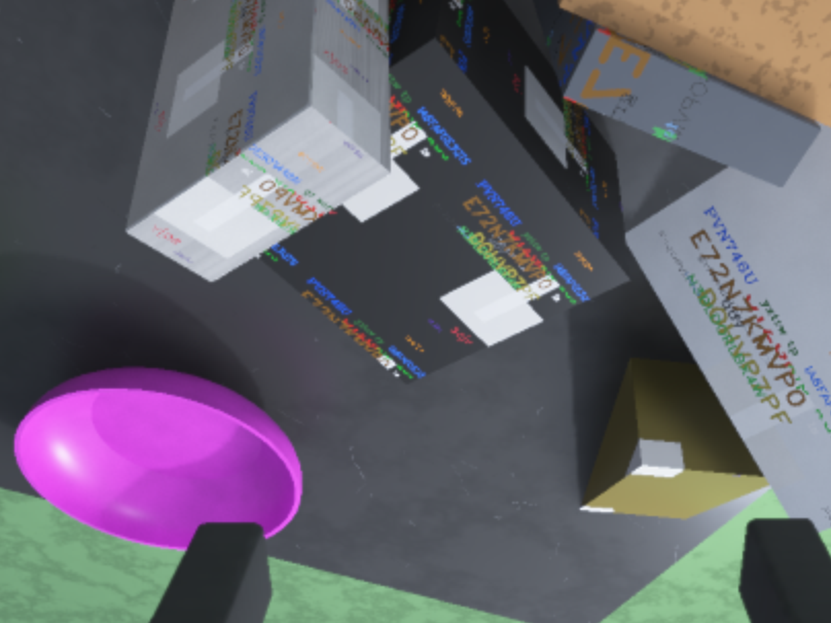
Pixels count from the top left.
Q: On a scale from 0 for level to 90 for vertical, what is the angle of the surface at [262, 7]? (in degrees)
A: 79 degrees
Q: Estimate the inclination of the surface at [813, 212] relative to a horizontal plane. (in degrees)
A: 42 degrees
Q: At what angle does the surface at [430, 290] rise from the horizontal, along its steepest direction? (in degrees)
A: 0 degrees
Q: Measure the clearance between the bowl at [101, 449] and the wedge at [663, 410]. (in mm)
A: 146 millimeters
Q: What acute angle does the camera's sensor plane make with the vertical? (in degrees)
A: 45 degrees
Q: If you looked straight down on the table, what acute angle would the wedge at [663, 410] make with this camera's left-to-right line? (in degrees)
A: 87 degrees
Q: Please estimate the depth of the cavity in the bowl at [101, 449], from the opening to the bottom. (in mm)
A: 28 millimeters
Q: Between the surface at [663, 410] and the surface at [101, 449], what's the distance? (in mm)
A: 283 millimeters
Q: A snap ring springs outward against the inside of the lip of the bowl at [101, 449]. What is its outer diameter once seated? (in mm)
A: 127 millimeters
